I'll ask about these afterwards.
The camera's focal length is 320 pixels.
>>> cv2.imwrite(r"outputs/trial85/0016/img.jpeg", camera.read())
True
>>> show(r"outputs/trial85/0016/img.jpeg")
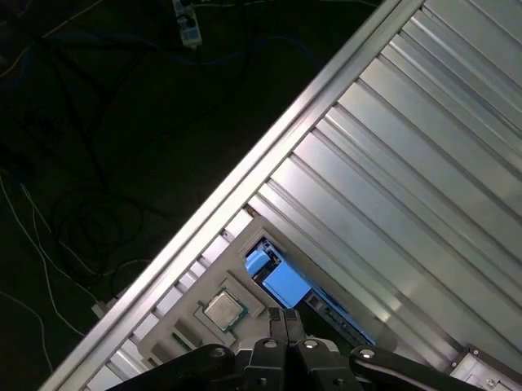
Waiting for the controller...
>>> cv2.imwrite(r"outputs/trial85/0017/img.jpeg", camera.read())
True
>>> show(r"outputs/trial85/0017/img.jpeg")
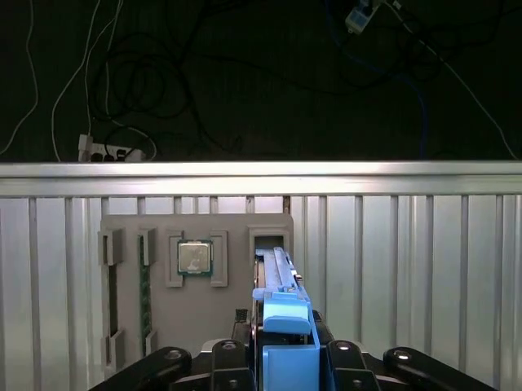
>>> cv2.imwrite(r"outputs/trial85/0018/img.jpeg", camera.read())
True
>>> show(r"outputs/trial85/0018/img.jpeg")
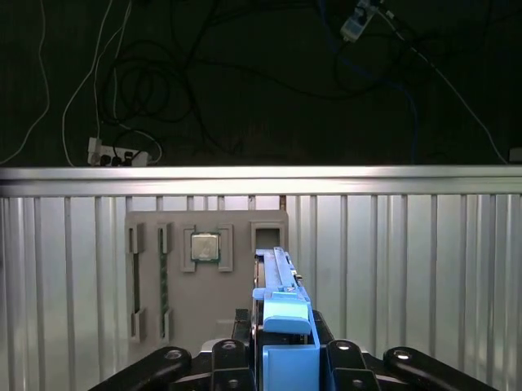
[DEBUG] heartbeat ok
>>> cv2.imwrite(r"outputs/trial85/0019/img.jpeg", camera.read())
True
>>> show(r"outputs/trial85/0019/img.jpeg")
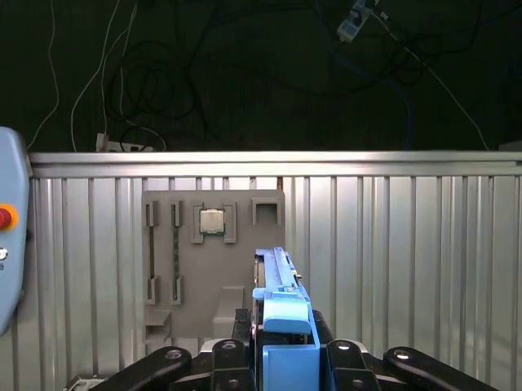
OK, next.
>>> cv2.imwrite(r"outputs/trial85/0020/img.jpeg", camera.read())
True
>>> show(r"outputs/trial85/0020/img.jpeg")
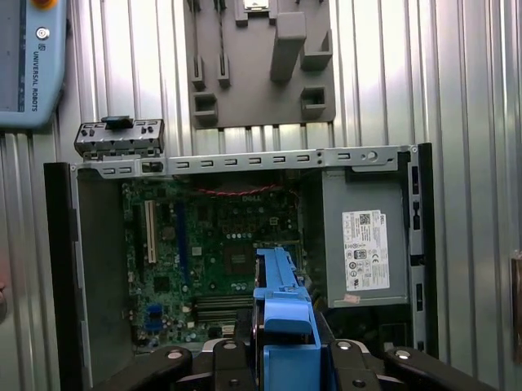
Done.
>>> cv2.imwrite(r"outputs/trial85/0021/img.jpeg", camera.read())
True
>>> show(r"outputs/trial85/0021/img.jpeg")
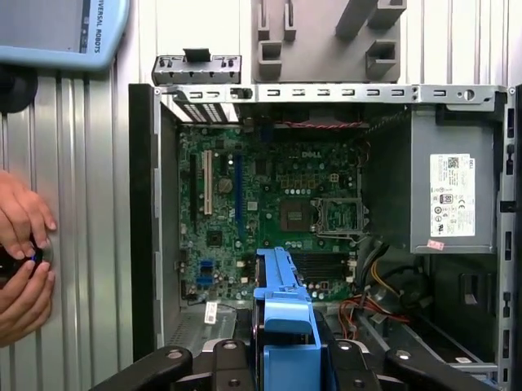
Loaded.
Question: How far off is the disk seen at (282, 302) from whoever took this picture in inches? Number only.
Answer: 5.0

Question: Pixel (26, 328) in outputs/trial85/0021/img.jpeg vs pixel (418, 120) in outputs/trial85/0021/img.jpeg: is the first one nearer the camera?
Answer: no

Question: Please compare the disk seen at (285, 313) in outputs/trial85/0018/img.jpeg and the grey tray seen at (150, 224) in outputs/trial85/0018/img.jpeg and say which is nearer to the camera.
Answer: disk

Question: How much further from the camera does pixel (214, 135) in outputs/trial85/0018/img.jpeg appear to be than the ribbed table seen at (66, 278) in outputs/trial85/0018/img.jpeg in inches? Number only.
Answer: 32.9

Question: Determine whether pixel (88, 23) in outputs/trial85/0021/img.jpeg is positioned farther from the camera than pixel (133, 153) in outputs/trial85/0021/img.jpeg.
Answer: yes

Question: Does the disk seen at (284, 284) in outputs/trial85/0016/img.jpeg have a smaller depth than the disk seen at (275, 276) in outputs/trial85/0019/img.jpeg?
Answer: no

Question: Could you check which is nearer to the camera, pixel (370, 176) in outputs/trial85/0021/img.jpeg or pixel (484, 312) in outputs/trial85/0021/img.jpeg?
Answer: pixel (484, 312) in outputs/trial85/0021/img.jpeg

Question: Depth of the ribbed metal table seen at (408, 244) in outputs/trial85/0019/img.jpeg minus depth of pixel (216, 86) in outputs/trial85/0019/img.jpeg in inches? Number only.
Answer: -32.4

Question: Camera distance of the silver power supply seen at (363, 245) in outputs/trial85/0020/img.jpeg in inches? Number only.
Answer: 12.3

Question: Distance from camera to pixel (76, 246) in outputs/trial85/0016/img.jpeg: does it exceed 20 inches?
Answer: yes

